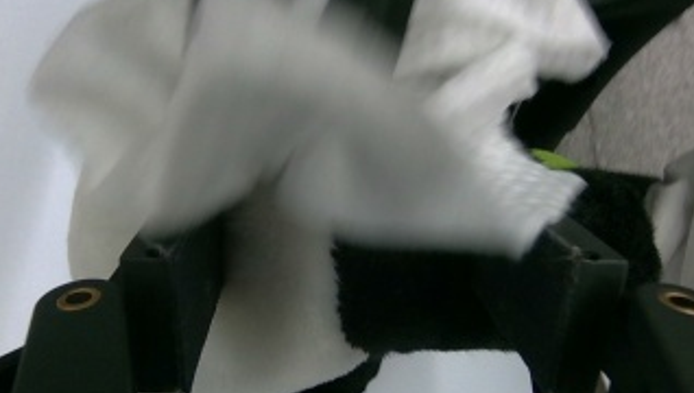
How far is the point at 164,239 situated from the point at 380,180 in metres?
0.035

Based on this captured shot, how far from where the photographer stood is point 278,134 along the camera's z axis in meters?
0.078

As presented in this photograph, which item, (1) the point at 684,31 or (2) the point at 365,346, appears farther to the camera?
(1) the point at 684,31

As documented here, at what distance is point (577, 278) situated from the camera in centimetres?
6.9

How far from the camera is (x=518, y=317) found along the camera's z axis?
0.083 metres

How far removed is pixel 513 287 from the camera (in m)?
0.084

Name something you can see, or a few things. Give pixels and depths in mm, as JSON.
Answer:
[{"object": "wipe", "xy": [313, 134], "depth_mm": 75}, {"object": "black-and-white plush toy", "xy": [389, 298], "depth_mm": 99}]

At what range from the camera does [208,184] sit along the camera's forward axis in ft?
0.232

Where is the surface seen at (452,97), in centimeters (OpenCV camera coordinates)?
(1.6, -1.5, 7.4)

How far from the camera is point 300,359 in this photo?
0.343ft

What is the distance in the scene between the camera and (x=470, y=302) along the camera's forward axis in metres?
0.100

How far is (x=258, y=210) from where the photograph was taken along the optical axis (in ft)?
0.310

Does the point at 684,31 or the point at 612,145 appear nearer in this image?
the point at 612,145

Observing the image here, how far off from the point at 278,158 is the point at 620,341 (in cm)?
5.6

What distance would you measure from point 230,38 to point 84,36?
2.3 cm

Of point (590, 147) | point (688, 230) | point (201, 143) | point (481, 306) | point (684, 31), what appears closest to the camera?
point (201, 143)

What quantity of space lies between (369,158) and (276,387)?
2.66 inches

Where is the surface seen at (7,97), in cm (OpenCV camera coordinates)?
(-18.4, -5.4, 23.9)
